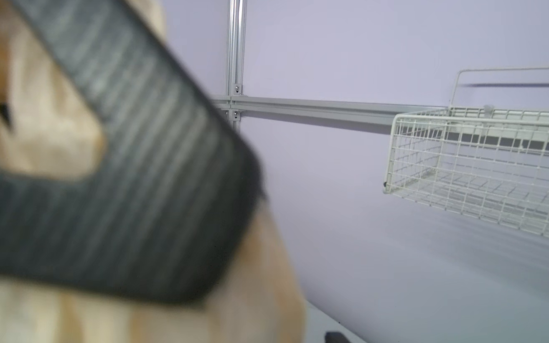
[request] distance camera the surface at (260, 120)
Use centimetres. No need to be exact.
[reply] 71 cm.
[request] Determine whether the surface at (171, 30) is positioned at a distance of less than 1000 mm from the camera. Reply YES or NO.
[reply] YES.
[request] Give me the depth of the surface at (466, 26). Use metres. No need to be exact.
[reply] 0.42 m.
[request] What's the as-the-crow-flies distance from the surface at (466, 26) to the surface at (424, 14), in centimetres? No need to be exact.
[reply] 6 cm.
